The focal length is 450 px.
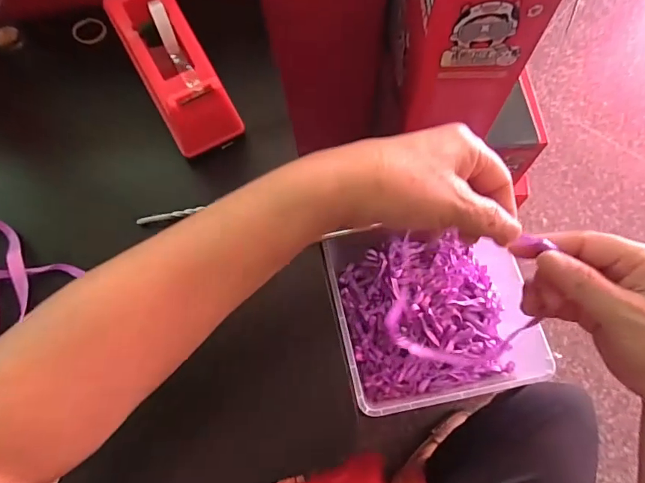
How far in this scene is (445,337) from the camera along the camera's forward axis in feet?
2.450

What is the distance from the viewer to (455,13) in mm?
387

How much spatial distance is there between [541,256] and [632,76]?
1624 millimetres

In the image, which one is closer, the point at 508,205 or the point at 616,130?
the point at 508,205

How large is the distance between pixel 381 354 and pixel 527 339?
24.1 centimetres

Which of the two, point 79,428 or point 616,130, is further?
point 616,130

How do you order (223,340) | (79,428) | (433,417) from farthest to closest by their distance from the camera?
(433,417) → (223,340) → (79,428)

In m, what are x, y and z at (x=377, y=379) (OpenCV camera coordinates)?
(0.095, 0.237, 0.769)

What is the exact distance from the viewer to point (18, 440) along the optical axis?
0.631 ft

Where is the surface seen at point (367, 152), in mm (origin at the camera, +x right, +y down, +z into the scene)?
(23, -45, 227)

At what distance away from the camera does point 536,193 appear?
4.233ft

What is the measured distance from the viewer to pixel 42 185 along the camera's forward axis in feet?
1.969

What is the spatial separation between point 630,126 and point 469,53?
127.9 cm

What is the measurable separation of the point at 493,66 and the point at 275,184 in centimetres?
33.1

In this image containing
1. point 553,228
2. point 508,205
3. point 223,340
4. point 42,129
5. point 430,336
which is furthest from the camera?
point 553,228

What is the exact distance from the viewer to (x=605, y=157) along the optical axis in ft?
4.364

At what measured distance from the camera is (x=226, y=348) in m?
0.502

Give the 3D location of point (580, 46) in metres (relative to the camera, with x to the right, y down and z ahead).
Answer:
(0.896, -0.677, 1.555)

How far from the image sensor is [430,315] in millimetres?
726

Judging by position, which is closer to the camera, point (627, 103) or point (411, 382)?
point (411, 382)

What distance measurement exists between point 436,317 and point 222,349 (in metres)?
0.389

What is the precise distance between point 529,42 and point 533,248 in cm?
24.7

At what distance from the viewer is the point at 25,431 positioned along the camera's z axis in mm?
193
